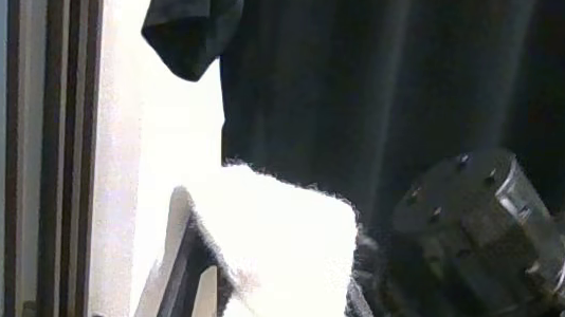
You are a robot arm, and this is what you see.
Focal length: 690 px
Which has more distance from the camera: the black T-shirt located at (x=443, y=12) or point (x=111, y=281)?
point (x=111, y=281)

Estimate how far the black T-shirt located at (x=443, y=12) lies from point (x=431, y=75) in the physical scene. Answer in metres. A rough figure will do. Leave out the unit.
0.05

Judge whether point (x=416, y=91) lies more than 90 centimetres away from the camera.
No.

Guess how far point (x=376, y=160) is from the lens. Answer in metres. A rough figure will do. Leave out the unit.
0.62

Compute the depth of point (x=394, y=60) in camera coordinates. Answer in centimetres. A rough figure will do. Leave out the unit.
61

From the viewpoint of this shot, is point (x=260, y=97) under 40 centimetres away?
No.

